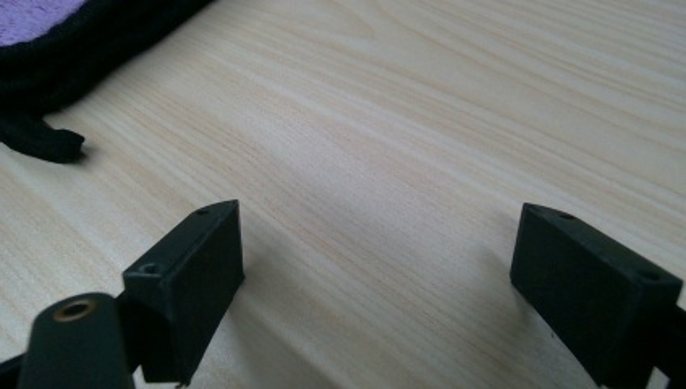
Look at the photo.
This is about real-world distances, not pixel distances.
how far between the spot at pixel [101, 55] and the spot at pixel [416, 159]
135 mm
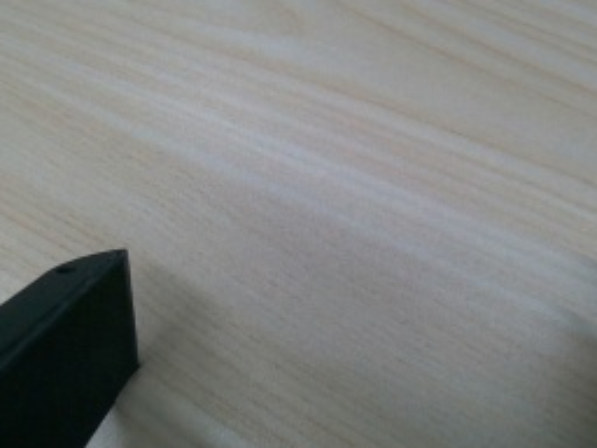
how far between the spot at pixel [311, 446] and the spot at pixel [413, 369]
24 mm
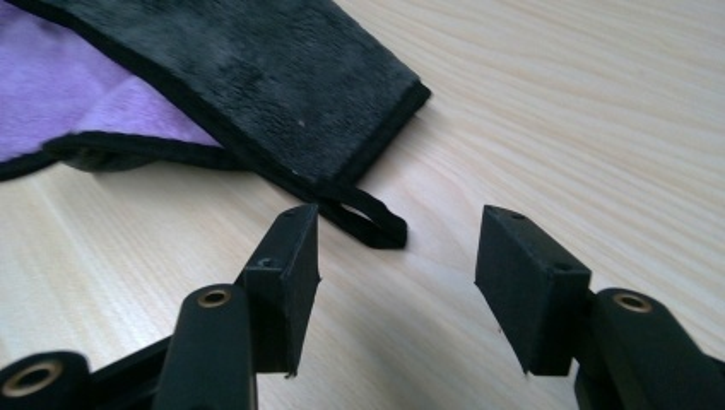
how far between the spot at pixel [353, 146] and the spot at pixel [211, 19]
96 mm
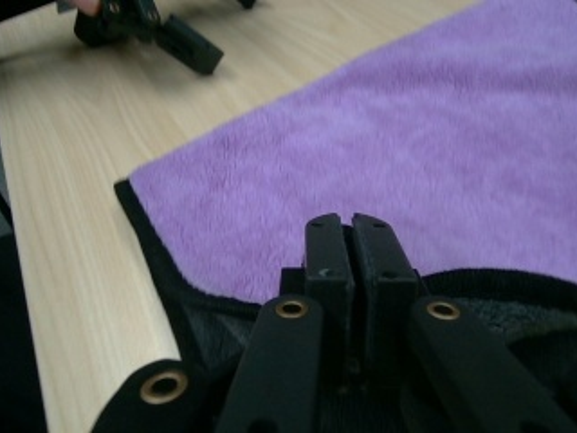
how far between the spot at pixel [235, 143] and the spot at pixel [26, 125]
169 mm
